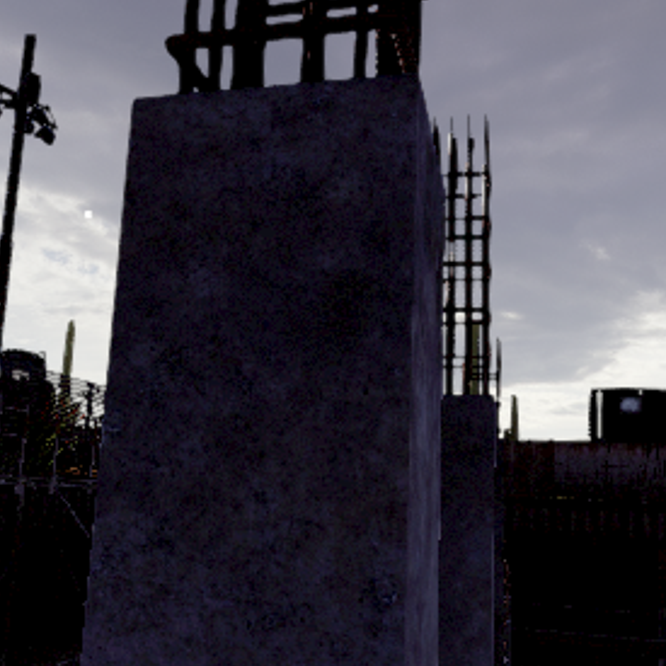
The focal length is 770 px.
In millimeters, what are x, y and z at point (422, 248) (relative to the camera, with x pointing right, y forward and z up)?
(180, 1579, 170)

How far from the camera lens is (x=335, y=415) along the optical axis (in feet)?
4.63

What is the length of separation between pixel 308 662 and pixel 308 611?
8 cm

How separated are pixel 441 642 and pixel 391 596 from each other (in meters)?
5.11

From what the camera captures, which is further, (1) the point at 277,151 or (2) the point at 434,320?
(2) the point at 434,320

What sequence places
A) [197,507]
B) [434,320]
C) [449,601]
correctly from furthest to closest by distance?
[449,601], [434,320], [197,507]

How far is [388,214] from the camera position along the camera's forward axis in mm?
1466

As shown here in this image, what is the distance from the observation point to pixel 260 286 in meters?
1.49

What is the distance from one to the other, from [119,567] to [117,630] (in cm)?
11

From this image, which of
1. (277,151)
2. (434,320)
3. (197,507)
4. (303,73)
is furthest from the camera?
(303,73)

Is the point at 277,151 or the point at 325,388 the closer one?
the point at 325,388

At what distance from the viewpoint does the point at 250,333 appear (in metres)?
1.48

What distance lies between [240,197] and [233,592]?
2.47 ft

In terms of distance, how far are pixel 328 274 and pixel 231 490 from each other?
442 mm

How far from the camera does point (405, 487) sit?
1356 mm

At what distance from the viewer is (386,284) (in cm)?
144

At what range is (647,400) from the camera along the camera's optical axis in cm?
3623

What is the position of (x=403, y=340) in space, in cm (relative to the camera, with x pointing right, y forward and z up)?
(13, 141, -1)

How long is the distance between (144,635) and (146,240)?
76cm

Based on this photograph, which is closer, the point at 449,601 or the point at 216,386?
the point at 216,386

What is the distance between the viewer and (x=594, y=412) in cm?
3663

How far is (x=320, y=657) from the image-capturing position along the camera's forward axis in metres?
1.33

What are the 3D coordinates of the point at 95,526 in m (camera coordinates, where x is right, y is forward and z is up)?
(-0.46, 1.47, -0.37)
